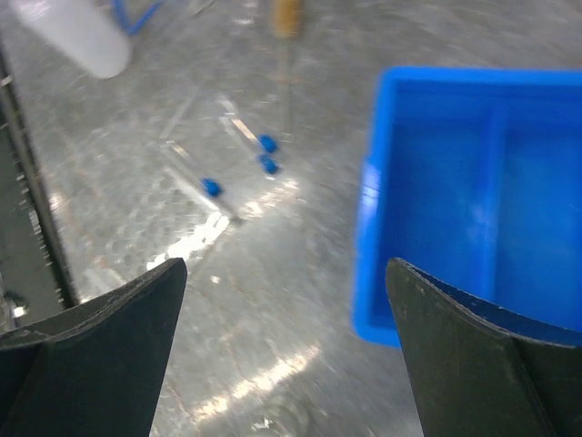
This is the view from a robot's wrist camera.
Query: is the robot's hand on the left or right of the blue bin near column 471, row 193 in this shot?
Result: Left
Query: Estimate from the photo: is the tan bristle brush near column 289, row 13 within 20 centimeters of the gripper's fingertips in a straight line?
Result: No
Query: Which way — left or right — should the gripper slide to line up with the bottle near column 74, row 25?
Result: Left
